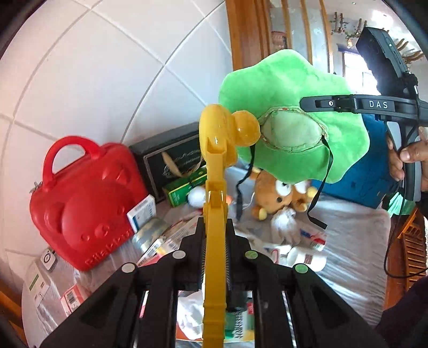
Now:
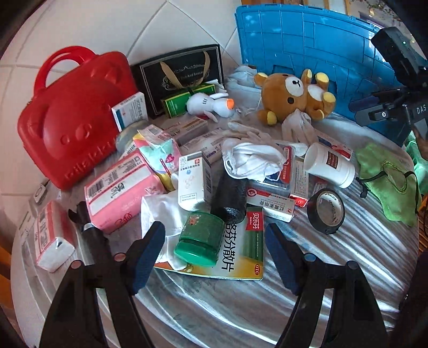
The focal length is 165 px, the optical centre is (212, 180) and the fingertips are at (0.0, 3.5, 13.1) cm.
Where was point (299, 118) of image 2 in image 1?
[285, 218]
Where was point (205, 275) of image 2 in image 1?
[225, 341]
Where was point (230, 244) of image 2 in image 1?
[239, 323]
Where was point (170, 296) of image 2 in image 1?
out of view
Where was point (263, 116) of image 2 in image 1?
[255, 214]
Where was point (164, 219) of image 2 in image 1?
[196, 315]
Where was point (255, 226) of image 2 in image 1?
[253, 311]
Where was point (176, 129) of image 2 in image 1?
[184, 230]
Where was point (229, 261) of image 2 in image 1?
[239, 333]
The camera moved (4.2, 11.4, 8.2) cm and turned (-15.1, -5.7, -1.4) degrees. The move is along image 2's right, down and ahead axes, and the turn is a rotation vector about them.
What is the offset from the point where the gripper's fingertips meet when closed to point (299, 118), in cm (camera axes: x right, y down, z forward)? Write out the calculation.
Same point in image 1: (285, 218)
Lens distortion: too large to triangulate
Estimated depth ≈ 25.9 cm
Right of the camera ≈ 16.1 cm
Down from the camera ≈ -11.6 cm
From the fingertips = (right, down, depth) - fingertips = (16.1, -11.6, 25.9) - (0.0, 3.5, 13.1) = (16.1, -15.1, 12.8) cm
Would the fingertips close on that exact spot? no
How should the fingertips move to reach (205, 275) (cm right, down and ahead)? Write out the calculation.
Same point in image 1: (225, 341)
Lens distortion: too large to triangulate
Estimated depth ≈ 14.1 cm
Right of the camera ≈ -0.7 cm
Down from the camera ≈ 9.1 cm
From the fingertips = (right, down, depth) - fingertips = (-0.7, 9.1, 14.1) - (0.0, 3.5, 13.1) = (-0.7, 5.6, 1.0) cm
Would the fingertips close on that exact spot? no
